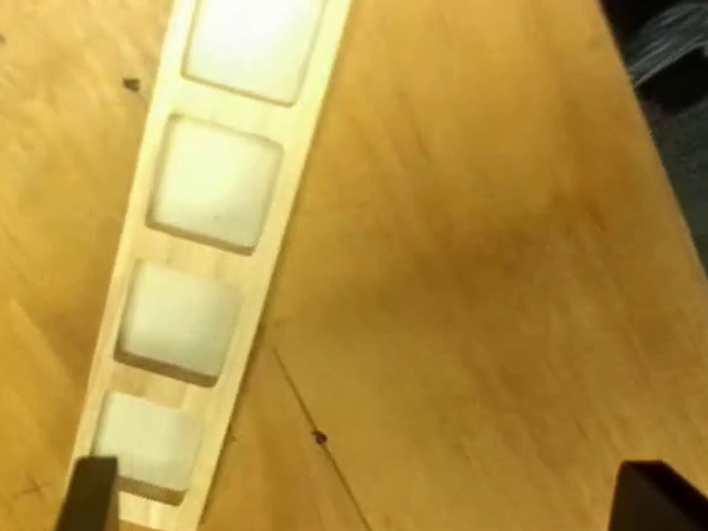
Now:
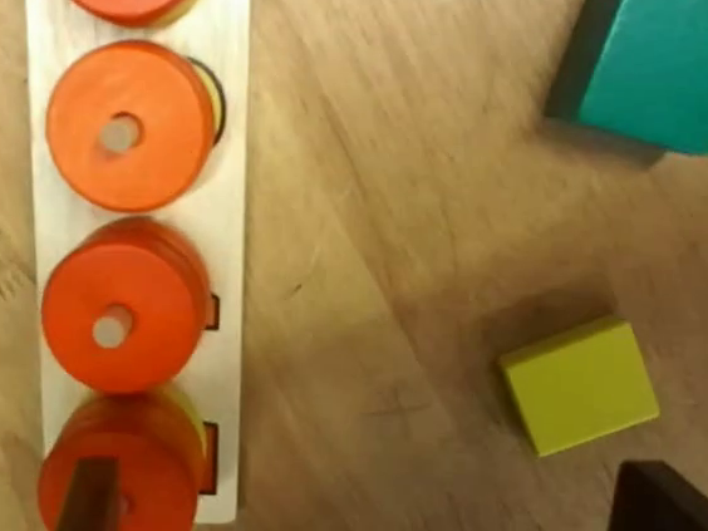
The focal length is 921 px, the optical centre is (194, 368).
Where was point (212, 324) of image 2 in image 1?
out of view
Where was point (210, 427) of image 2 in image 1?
out of view
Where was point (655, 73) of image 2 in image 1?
out of view
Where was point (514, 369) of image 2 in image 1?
out of view
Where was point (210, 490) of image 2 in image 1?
out of view
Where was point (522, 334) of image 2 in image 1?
out of view
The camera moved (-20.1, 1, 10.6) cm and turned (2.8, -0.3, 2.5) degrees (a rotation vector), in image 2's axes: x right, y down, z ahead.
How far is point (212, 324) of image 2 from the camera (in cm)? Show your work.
In image 1: out of view, so can't triangulate
Estimated depth ≈ 23.3 cm
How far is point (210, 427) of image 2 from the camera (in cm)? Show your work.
In image 1: out of view, so can't triangulate
Estimated depth ≈ 24.3 cm
